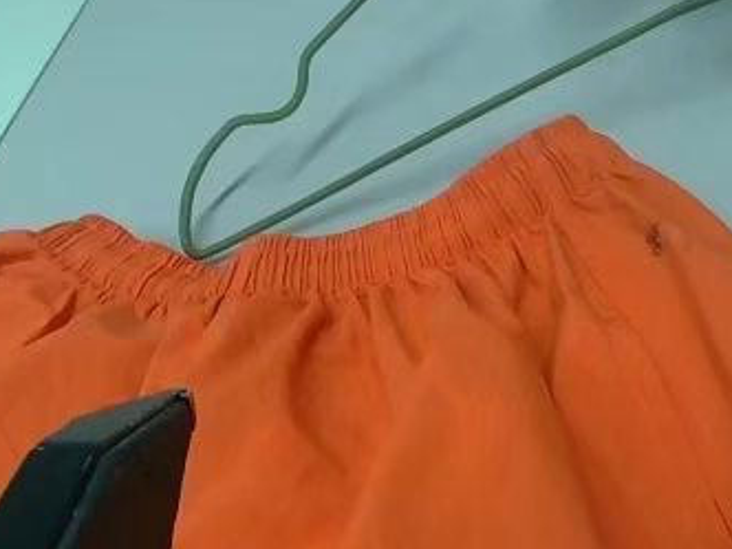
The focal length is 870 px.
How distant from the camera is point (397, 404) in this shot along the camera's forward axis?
0.244 metres

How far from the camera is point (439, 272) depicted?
0.935 feet

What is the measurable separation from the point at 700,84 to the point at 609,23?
0.212 feet

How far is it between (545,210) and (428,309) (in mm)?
57

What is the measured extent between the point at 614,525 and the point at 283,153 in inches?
9.50

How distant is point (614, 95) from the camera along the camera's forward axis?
13.53 inches

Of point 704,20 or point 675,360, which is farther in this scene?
point 704,20

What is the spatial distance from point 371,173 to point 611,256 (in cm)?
12.5

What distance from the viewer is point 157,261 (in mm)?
341

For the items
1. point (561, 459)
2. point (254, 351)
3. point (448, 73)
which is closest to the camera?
point (561, 459)

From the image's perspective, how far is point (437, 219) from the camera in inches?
12.05

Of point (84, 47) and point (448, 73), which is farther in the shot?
point (84, 47)

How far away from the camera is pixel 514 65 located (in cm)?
38.0

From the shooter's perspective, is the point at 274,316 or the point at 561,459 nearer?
the point at 561,459

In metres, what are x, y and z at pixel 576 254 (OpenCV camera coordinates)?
(0.066, -0.006, 0.270)

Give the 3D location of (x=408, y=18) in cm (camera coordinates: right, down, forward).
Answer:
(2.2, -12.4, 43.9)

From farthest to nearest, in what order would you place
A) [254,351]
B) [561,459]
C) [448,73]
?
[448,73]
[254,351]
[561,459]

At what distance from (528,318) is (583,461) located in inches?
2.17

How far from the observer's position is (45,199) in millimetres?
435

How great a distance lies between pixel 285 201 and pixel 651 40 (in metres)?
0.163

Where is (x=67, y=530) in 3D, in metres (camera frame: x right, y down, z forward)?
(-0.024, 0.021, 0.069)

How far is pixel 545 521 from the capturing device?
19.4 cm

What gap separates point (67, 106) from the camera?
19.74 inches
